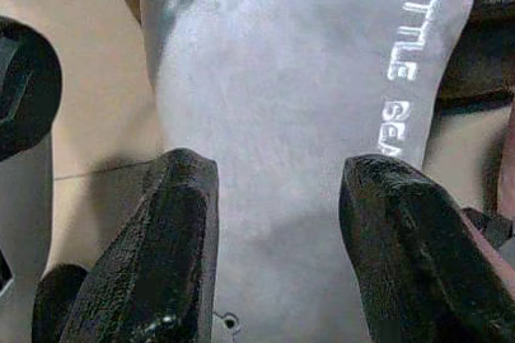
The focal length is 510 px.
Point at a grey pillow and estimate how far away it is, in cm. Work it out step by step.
Position in the image: (302, 41)
Endpoints: (150, 74), (423, 153)
Size in the image = √((423 − 150)² + (153 − 74)²) = 284 px
Physical size ≈ 20.8 cm
Depth = focal length × physical size ÷ size in the image = 510 × 20.8 ÷ 284 = 37.4 cm
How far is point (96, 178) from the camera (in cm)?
64.5
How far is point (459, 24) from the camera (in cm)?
35.5
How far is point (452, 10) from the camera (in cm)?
34.9
